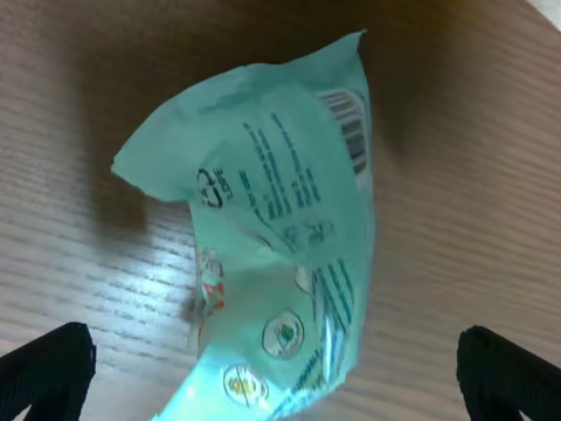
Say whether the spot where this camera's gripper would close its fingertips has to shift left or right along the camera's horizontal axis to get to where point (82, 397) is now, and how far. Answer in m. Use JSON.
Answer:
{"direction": "left", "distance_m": 0.046}

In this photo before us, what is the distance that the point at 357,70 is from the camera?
11.8 cm

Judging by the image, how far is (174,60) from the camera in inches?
4.85

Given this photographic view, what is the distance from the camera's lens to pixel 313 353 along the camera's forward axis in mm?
103

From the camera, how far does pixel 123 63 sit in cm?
12.1

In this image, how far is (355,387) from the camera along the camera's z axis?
17.2cm

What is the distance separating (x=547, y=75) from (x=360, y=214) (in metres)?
0.105

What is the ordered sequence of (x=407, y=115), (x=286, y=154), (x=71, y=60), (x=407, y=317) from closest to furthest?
(x=286, y=154) < (x=71, y=60) < (x=407, y=115) < (x=407, y=317)

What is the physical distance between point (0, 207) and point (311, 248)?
0.108m

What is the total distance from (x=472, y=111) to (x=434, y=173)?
2.7 cm

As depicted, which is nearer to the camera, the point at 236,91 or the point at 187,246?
the point at 236,91

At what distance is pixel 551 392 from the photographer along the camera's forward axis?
63 mm

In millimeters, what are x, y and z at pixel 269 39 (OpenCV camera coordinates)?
(-4, -57, 126)

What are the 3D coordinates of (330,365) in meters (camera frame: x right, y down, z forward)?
(0.014, 0.043, 0.105)

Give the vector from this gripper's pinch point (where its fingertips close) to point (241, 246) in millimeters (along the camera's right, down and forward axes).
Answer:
(-8, -24, 11)

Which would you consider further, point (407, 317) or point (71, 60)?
point (407, 317)

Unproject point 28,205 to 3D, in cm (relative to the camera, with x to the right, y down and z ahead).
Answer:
(-8.7, -0.2, 12.8)

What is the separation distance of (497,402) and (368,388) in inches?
4.01

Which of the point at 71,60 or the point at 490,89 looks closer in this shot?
the point at 71,60

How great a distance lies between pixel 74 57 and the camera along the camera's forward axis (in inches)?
4.65

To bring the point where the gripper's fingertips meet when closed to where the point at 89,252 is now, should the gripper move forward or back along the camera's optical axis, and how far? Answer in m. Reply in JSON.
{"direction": "forward", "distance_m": 0.041}

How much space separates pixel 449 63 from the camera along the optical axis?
0.453 ft

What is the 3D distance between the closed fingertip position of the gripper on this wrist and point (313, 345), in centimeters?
1.4

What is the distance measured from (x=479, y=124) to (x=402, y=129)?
0.032 metres

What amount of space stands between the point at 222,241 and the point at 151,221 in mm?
41

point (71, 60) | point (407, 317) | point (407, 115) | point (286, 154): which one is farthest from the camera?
point (407, 317)

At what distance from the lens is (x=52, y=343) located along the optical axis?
0.263 feet
